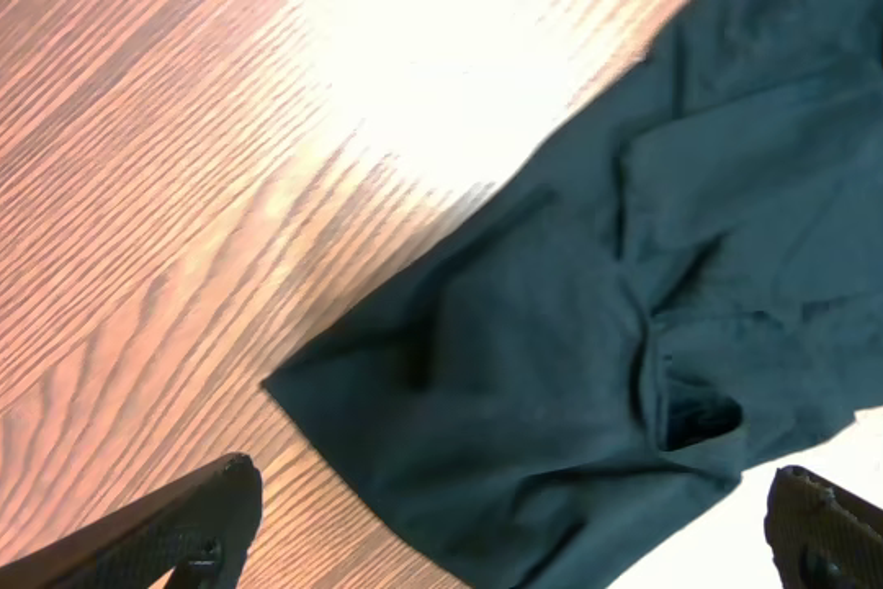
axial distance tip to the cloth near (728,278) (cm):
21.7
the cloth side-to-side offset from the fingertips (cm):
right: 12.6
